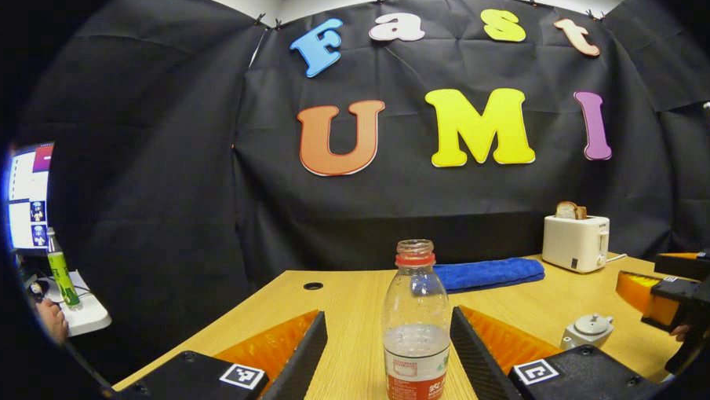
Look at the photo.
Query: How much distance separates the camera from pixel (414, 313)? In cm, please.
Result: 15.5
Query: Is it the case that pixel (512, 341) is closer to the camera than pixel (520, 104)?
Result: yep
Query: which is nearer, pixel (500, 385) or pixel (218, 269)
Result: pixel (500, 385)
Query: If you stretched a string from pixel (218, 269) straight to pixel (470, 61), how long would it be? In cm, please.
Result: 116.9
Query: How far does pixel (500, 385) sit from pixel (520, 104)? In cm, please.
Result: 87.9
Query: How far is pixel (470, 61) from where the picture was taken? In cm, please.
Result: 69.3
Query: What's the camera depth reading for pixel (275, 270)? In cm, please.
Result: 81.6
